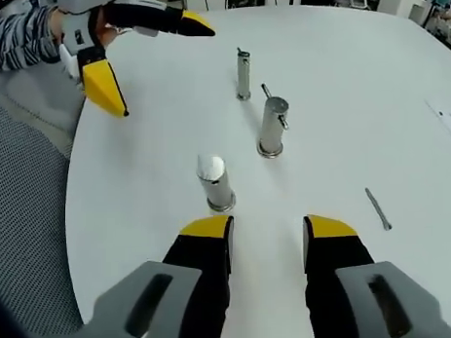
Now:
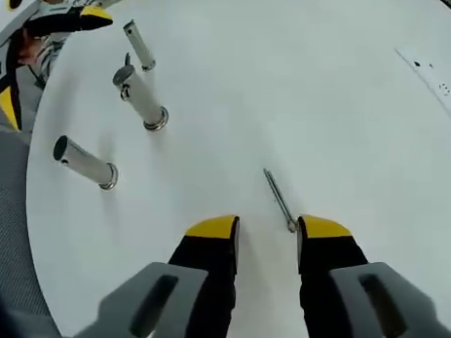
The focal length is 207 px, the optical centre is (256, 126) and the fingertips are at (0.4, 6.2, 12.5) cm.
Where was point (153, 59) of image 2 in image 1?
[248, 90]
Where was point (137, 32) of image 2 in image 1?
[248, 63]
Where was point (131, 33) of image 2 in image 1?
[244, 62]
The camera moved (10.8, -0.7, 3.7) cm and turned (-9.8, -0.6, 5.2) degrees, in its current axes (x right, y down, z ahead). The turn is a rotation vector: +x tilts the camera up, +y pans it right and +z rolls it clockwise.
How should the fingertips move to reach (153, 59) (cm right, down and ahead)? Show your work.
In image 1: (248, 90)
Lens distortion: too large to triangulate
Estimated depth ~ 21.2 cm
Right of the camera ~ -12.1 cm
Down from the camera ~ -7.8 cm
From the fingertips = (right, down, depth) - fingertips = (-12.1, -7.8, 21.2) - (0.4, 6.2, 12.5) = (-12.5, -14.0, 8.7) cm
If I closed now, would that point be between the fingertips? no
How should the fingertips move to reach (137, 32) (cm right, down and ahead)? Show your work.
In image 1: (248, 63)
Lens distortion: too large to triangulate
Estimated depth ~ 17.2 cm
Right of the camera ~ -12.3 cm
Down from the camera ~ -9.7 cm
From the fingertips = (right, down, depth) - fingertips = (-12.3, -9.7, 17.2) - (0.4, 6.2, 12.5) = (-12.7, -15.9, 4.7) cm
If I closed now, would that point be between the fingertips? no
